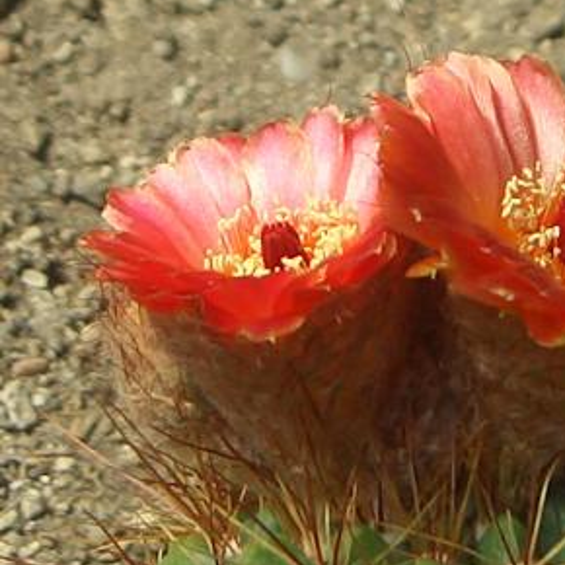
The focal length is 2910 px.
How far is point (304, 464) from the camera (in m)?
0.26
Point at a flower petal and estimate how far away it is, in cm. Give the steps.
Pixel: (462, 133)
Edges: (425, 67), (497, 207)
Apparent size = √((497 - 425)² + (207 - 67)²) = 157 px
Physical size ≈ 1.4 cm
Depth = focal length × physical size / apparent size = 2910 × 1.4 / 157 = 25.9 cm
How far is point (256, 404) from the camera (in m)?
0.26
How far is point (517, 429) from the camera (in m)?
0.26
